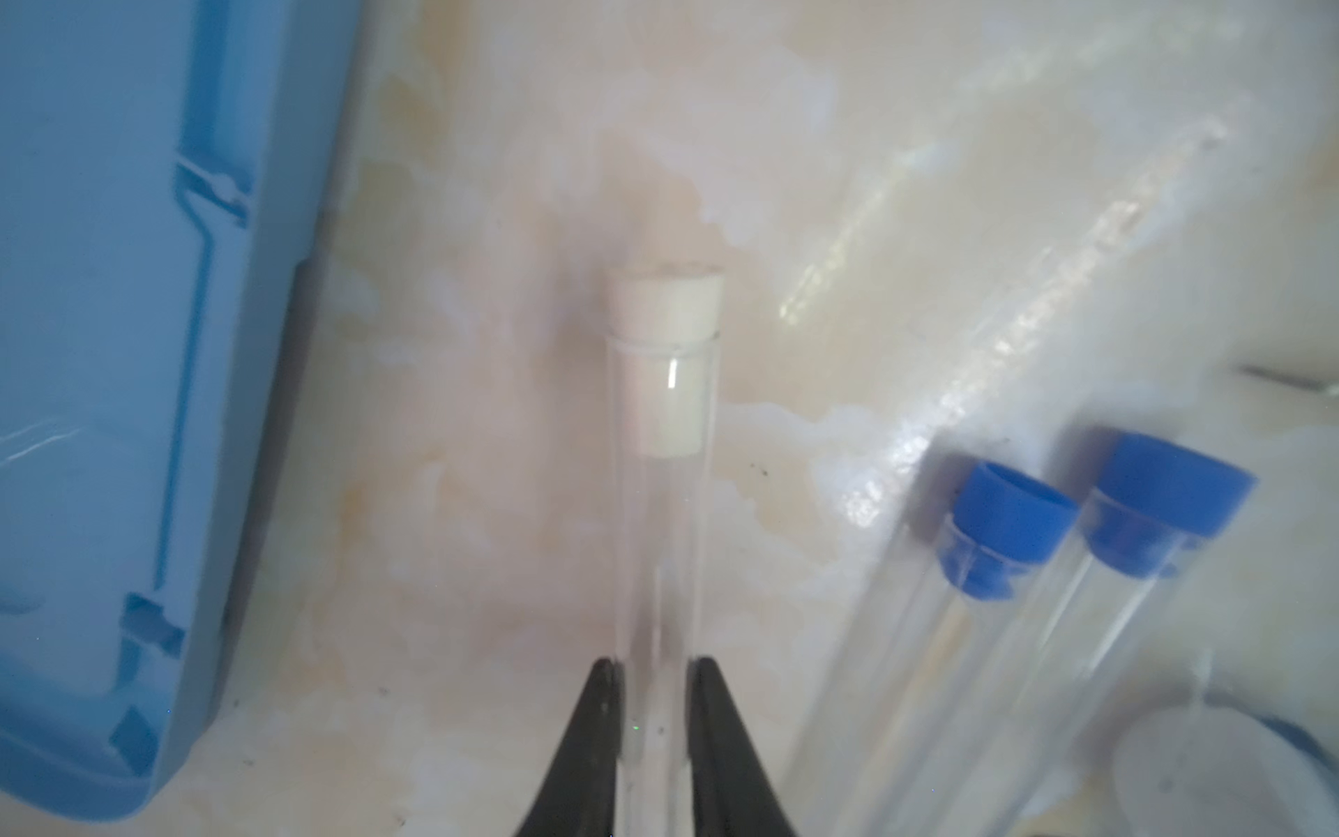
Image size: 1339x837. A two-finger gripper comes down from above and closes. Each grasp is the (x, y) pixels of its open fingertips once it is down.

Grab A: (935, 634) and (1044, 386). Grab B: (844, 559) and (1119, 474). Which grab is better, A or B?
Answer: A

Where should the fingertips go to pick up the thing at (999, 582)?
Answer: [[957, 669], [1004, 328]]

